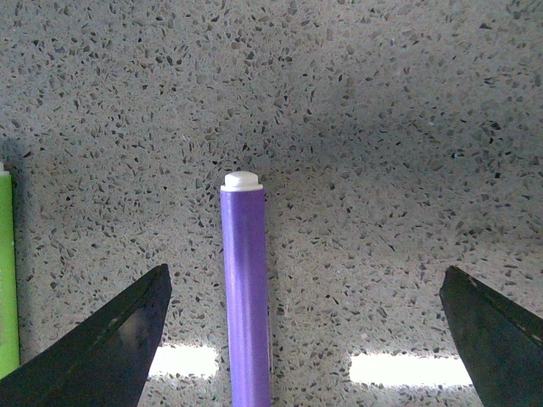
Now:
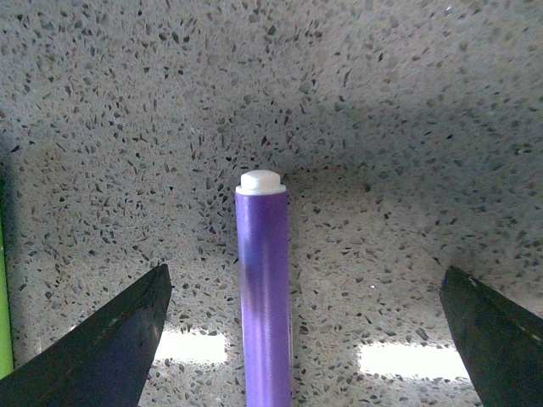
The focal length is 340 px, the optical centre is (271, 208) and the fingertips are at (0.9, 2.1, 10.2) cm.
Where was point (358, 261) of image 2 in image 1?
[326, 249]
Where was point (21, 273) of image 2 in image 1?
[29, 265]
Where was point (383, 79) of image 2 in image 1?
[342, 96]
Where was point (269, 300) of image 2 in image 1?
[249, 286]
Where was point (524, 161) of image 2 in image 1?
[459, 163]
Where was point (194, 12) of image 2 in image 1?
[186, 39]
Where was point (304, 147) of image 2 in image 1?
[278, 152]
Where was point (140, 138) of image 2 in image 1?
[138, 145]
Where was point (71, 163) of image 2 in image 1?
[77, 166]
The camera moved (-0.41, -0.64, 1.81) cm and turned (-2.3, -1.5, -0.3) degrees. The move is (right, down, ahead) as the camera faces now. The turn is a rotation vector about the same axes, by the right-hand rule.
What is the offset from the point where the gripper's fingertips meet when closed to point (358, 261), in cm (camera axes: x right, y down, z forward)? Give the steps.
Match in image 1: (326, 249)
Lens distortion: small
With the camera's turn undone = (326, 249) rotated by (2.3, 1.5, 0.3) degrees = (335, 236)
Shift in y = 236 - 261 = -25 px
Pixels from centre = 236 - 208 = 28 px
Depth = (focal length * move down - pixels from centre * move ahead) / shift = (340 * (-0.64) - 28 * 1.81) / (-25) = (-217.6 - 50.68) / (-25) = -268.28 / (-25) = 10.7 cm
Right of the camera = (x - centre x) * depth / focal length = (358 - 271) * 10.7 / 340 = 2.7 cm
Down from the camera = (y - centre y) * depth / focal length = (261 - 208) * 10.7 / 340 = 1.7 cm
From the fingertips = (right, down, depth) - fingertips = (2.7, 1.7, 10.7) - (0.9, 2.1, 10.2) = (1.8, -0.4, 0.5) cm
Between the fingers? maybe
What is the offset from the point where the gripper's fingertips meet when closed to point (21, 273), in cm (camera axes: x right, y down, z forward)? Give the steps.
Match in image 1: (29, 265)
Lens distortion: small
With the camera's turn undone = (29, 265) rotated by (2.3, 1.5, 0.3) degrees = (43, 249)
Shift in y = 249 - 273 = -24 px
Pixels from centre = 249 - 208 = 41 px
Depth = (focal length * move down - pixels from centre * move ahead) / shift = (340 * (-0.64) - 41 * 1.81) / (-24) = (-217.6 - 74.21) / (-24) = -291.81 / (-24) = 12.2 cm
Right of the camera = (x - centre x) * depth / focal length = (21 - 271) * 12.2 / 340 = -9.0 cm
Down from the camera = (y - centre y) * depth / focal length = (273 - 208) * 12.2 / 340 = 2.3 cm
From the fingertips = (right, down, depth) - fingertips = (-9.0, 2.3, 12.2) - (0.9, 2.1, 10.2) = (-9.9, 0.2, 2.0) cm
Between the fingers? no
